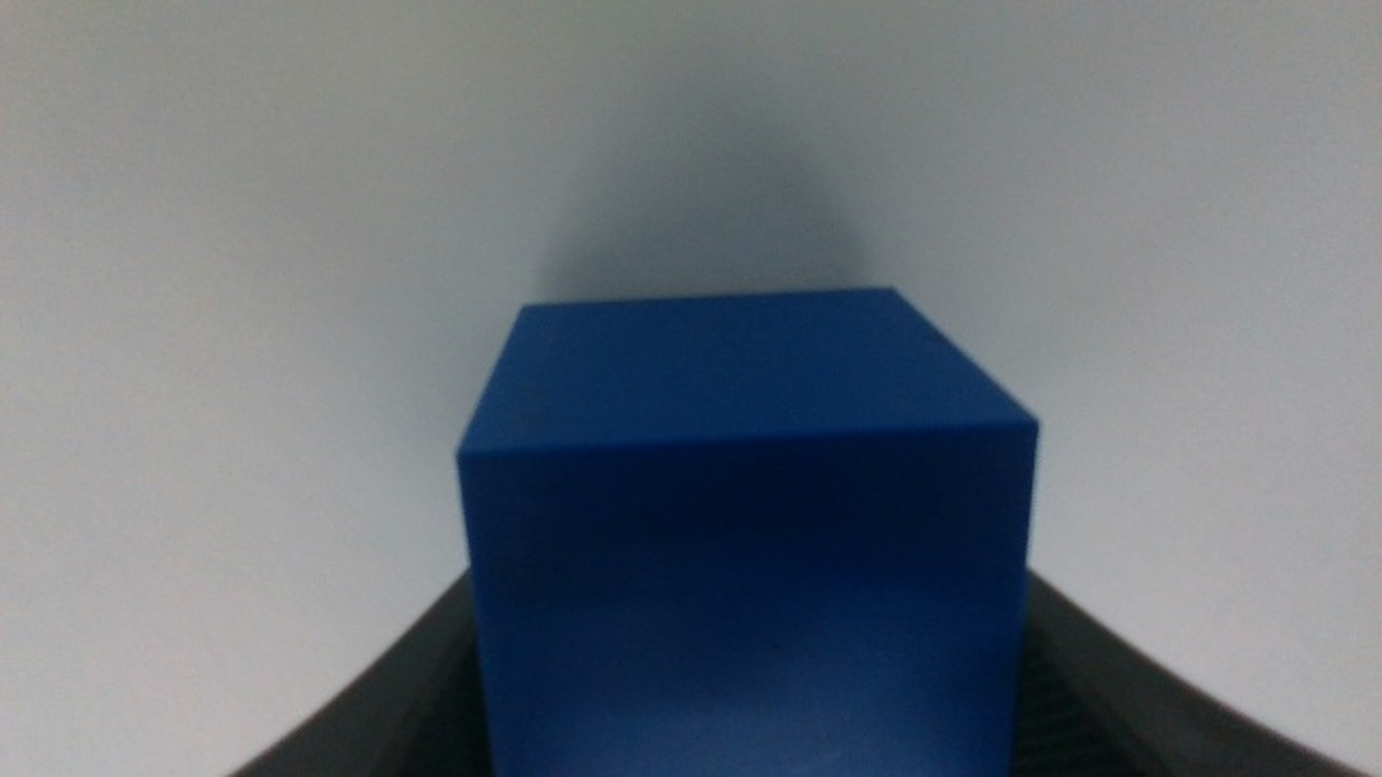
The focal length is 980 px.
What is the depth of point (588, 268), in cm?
16.2
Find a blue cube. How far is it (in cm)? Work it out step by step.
Pixel: (746, 456)
Edge pixels: (467, 533), (1026, 533)
Apparent size = 1026 - 467 = 559 px
Physical size ~ 5.5 cm
Distance = focal length * physical size / apparent size = 980 * 5.5 / 559 = 9.6 cm
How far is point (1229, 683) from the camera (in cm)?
20.6
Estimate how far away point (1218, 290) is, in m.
0.171
